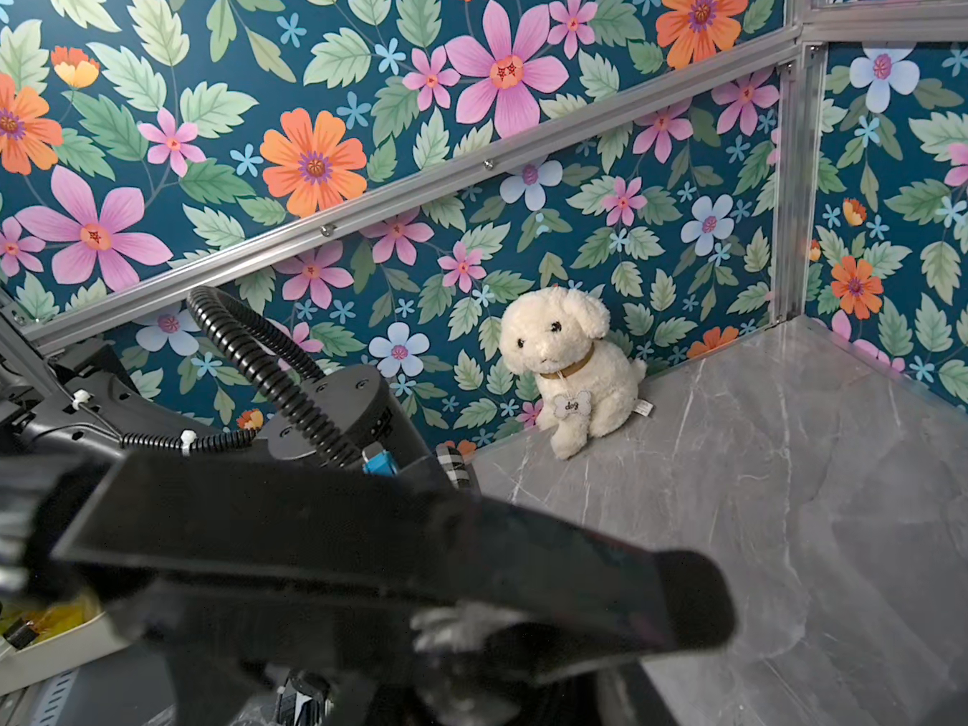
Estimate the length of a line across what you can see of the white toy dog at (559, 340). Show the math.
True span ≈ 22.3 cm
Edge pixels: (530, 292), (613, 430)
Span in the image = √((613 - 530)² + (430 - 292)²) = 161 px
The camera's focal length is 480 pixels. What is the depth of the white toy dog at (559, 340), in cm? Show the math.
Distance from the camera = focal length × true span / span in the image = 480 × 22.3 / 161 = 66.5 cm
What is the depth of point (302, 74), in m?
0.522
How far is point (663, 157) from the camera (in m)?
0.659
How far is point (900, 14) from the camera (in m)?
0.495
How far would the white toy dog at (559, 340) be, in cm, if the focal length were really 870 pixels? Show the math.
Distance from the camera = focal length × true span / span in the image = 870 × 22.3 / 161 = 120.5 cm
